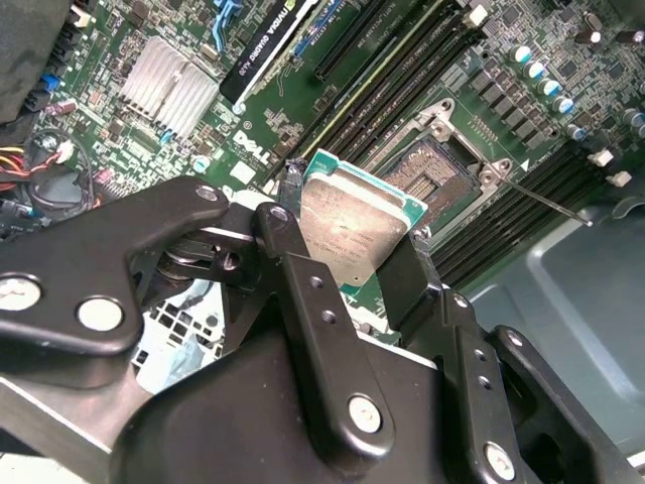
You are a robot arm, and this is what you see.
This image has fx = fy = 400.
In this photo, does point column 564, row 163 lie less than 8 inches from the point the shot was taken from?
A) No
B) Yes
A
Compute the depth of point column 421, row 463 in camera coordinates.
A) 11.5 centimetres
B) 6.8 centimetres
B
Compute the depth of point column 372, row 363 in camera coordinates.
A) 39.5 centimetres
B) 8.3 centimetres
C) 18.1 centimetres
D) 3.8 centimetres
B
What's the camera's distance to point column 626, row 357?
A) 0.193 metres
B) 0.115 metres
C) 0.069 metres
A
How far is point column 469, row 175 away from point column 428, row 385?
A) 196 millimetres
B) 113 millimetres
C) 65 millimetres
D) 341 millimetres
A
